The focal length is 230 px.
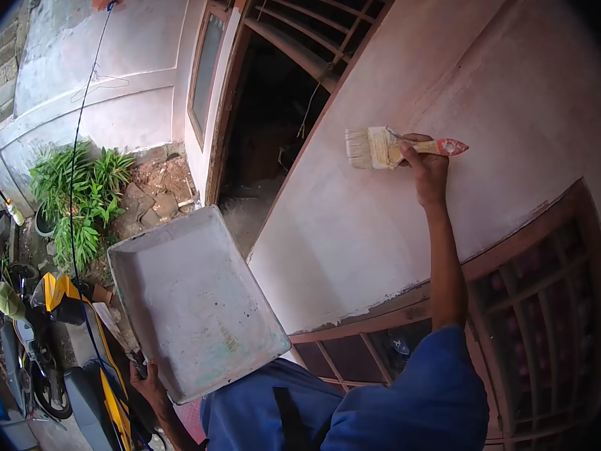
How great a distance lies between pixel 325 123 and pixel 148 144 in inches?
86.99

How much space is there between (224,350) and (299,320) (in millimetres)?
723

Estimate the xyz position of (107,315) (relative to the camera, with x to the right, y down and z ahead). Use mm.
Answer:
(-317, 149, 259)

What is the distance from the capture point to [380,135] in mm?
335

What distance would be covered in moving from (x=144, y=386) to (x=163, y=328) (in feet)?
0.442

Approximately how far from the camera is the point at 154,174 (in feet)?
6.852

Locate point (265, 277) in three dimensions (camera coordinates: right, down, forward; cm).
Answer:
(-19.4, 28.6, 125.0)

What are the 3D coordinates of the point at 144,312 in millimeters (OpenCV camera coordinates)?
(-317, 178, 369)

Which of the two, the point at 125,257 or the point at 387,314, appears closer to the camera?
the point at 125,257

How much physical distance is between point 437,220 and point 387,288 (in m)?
0.329

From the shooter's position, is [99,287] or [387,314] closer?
[387,314]

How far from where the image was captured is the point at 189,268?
1.500 feet

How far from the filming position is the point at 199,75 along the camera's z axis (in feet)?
4.807

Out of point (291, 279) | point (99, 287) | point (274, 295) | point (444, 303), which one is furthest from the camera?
point (99, 287)

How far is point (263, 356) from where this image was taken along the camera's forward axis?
0.400 meters

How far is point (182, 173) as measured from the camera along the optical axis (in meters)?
2.250

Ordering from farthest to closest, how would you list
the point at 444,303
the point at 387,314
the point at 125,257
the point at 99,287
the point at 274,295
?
the point at 99,287, the point at 274,295, the point at 387,314, the point at 125,257, the point at 444,303

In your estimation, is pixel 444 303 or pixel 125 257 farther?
pixel 125 257

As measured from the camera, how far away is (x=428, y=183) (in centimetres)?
30.2

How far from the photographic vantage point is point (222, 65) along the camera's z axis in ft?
3.272

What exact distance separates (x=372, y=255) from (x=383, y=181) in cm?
20.6

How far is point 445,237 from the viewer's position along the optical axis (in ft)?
1.023

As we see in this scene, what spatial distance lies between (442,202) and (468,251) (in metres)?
0.165
